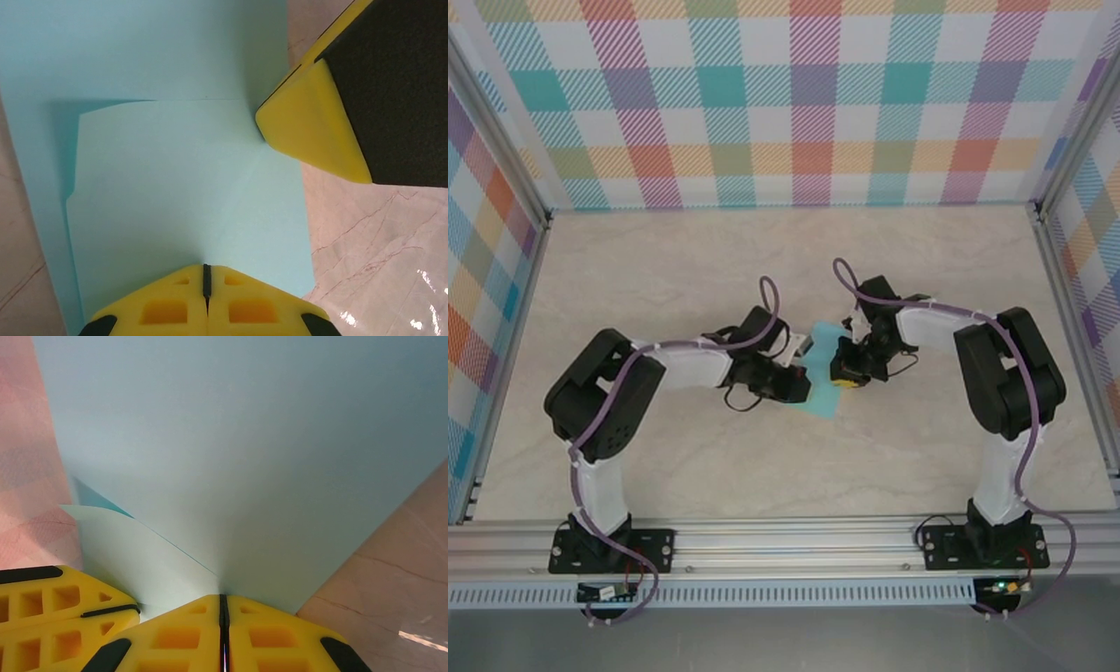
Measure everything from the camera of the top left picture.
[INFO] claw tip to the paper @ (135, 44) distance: 7.4 centimeters
